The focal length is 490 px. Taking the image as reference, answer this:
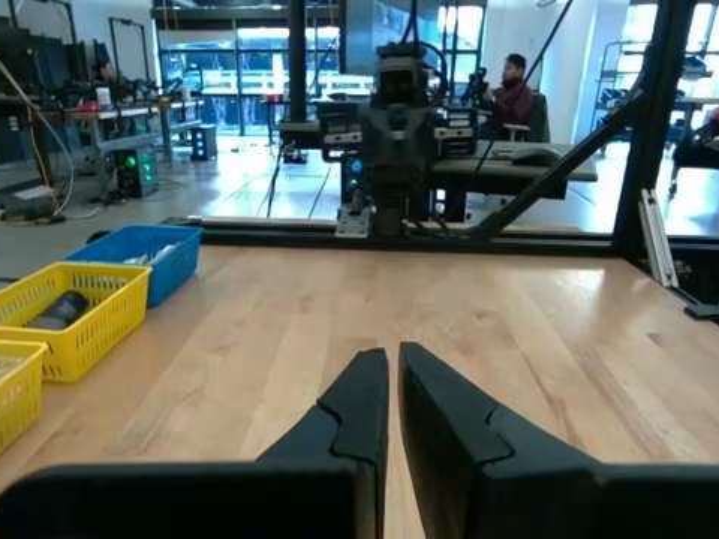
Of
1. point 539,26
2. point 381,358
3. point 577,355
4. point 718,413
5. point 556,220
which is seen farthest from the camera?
point 539,26

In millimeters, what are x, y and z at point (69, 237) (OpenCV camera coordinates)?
(-1814, -201, 2956)

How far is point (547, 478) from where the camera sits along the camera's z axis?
0.044 meters

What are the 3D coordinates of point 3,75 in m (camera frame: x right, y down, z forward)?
(-2.516, -1.371, 3.325)

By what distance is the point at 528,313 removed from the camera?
54.6 cm

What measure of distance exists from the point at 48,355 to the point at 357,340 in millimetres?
271

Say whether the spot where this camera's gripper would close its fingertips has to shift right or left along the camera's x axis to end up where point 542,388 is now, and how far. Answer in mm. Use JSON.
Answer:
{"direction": "right", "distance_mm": 148}

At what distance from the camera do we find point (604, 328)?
51.4cm

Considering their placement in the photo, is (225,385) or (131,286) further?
(131,286)

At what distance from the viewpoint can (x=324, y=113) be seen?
1.882 feet

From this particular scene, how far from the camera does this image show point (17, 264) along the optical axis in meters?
2.568

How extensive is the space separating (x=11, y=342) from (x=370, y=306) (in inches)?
13.48

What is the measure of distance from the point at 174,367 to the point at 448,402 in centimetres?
40.6

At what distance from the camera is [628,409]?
0.388m

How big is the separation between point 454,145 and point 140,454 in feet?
1.489

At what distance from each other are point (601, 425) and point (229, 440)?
0.278 metres

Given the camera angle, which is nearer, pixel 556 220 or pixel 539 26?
pixel 556 220

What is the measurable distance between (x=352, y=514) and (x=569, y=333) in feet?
1.702

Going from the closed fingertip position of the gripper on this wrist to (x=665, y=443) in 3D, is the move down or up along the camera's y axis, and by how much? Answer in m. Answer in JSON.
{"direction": "down", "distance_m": 0.106}

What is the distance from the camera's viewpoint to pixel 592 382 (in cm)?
42.2

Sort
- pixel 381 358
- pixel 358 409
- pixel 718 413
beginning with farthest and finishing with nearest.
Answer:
pixel 718 413 > pixel 381 358 > pixel 358 409

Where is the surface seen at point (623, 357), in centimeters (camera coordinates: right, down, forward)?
(24.8, 8.3, 46.2)

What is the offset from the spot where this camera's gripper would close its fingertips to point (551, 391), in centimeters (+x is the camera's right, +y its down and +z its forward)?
(15.4, 8.2, 30.0)

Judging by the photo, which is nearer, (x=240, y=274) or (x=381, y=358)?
(x=381, y=358)

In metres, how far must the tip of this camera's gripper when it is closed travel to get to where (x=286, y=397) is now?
0.305

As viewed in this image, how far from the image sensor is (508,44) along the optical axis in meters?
3.233

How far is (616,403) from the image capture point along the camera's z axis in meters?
0.395
